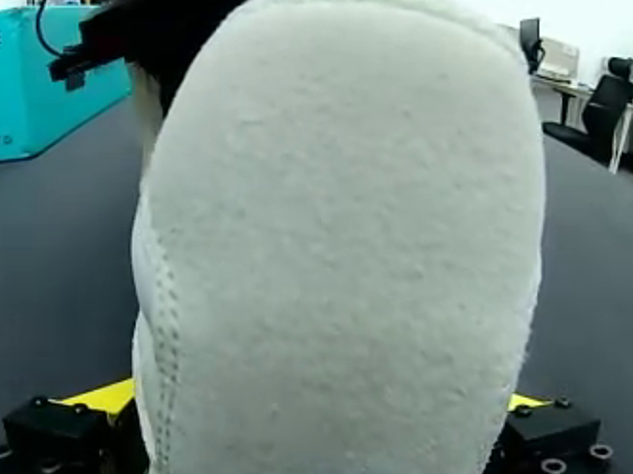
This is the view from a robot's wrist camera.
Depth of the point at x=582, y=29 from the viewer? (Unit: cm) Around 287.1 cm.
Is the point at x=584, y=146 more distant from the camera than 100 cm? Yes.
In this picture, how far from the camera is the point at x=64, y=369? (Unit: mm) Around 128 mm.
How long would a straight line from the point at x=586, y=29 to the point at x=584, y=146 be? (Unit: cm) Around 155.1 cm.
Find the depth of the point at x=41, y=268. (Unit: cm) Around 18.1 cm.
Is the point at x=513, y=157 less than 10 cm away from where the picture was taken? Yes.
